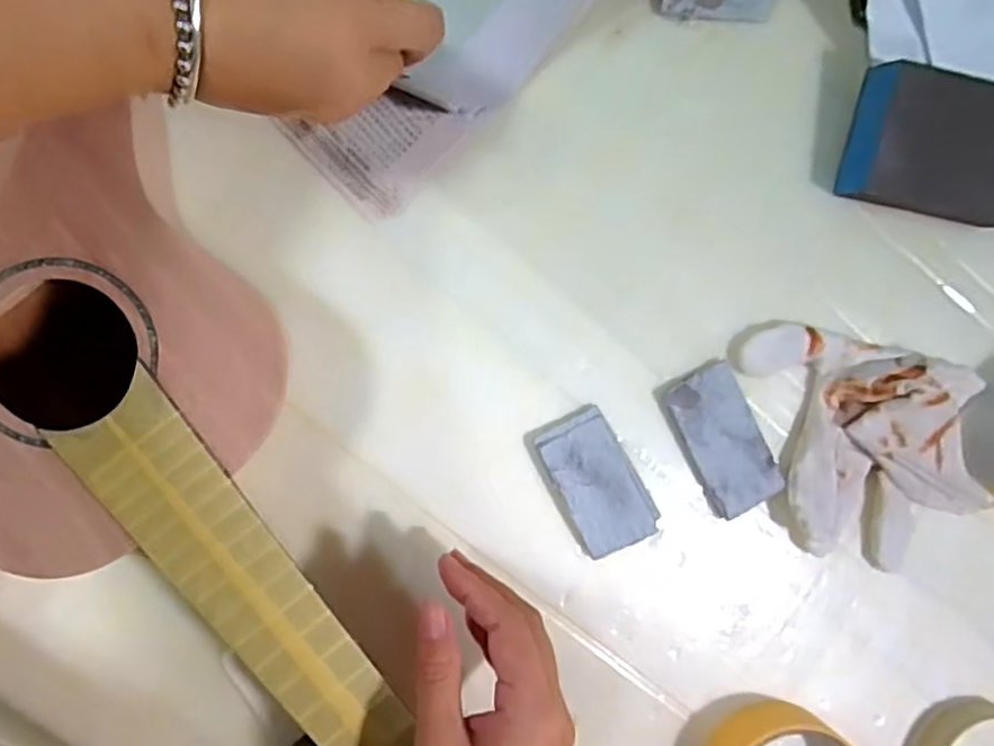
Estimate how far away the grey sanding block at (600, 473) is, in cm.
37.3
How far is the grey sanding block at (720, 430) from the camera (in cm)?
38.3
